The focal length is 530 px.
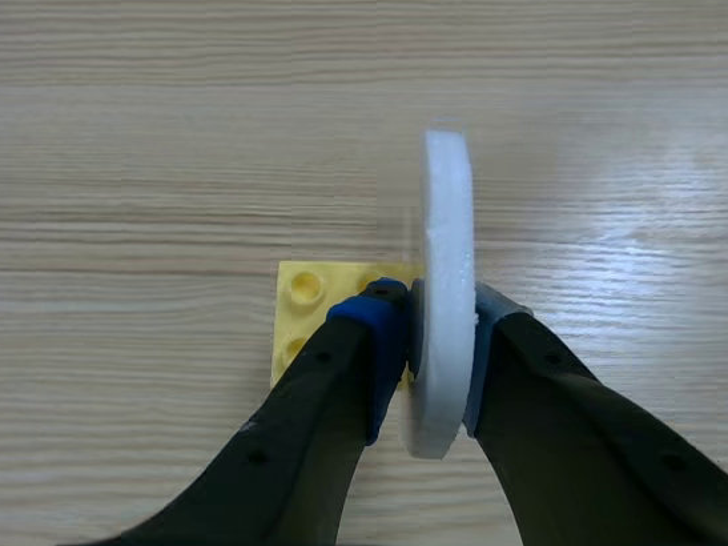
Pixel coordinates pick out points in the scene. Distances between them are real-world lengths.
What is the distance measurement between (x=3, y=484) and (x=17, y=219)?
10.0 cm

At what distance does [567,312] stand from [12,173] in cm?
22.5

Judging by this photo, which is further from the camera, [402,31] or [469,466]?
[402,31]

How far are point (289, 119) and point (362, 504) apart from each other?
148mm

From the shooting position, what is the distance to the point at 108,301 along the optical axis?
19.4 centimetres

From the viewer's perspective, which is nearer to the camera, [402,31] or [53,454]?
[53,454]

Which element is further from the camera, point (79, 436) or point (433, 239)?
point (79, 436)

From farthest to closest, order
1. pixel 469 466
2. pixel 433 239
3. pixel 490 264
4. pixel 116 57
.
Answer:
pixel 116 57
pixel 490 264
pixel 469 466
pixel 433 239

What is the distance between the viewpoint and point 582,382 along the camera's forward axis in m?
0.082

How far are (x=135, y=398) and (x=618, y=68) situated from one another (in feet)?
0.724

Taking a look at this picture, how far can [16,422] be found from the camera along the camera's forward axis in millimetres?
181

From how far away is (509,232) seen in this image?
187 millimetres

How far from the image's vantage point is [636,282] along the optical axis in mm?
176

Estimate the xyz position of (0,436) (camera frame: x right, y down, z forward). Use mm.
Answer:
(-124, 56, 181)

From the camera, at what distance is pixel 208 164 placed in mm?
211

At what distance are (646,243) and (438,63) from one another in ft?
0.358

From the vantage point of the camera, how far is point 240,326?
0.185 m

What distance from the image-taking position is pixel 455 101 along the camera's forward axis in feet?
0.687

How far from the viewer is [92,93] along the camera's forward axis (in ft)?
0.755

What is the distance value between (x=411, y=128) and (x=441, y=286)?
13.1cm

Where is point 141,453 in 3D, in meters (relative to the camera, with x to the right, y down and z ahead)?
(-0.073, 0.059, 0.173)

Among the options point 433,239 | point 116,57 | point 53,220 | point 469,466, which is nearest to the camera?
point 433,239

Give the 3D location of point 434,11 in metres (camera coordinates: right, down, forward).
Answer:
(0.031, -0.114, 0.227)
